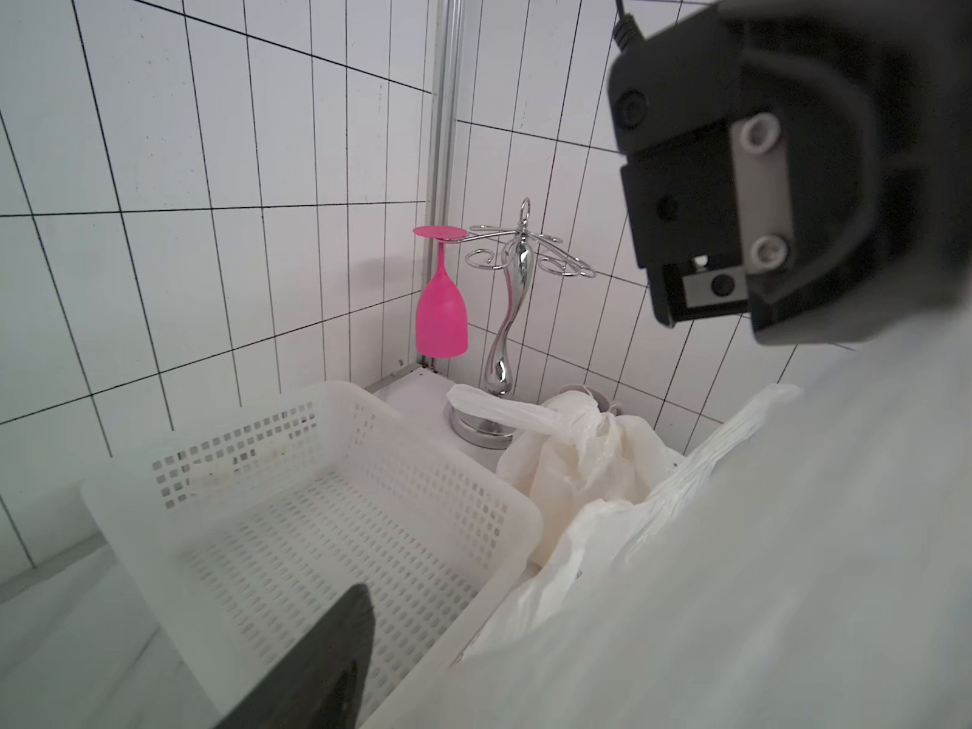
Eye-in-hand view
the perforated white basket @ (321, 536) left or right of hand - left
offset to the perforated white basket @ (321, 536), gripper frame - left 21.2 cm, down 27.3 cm, forward 26.0 cm
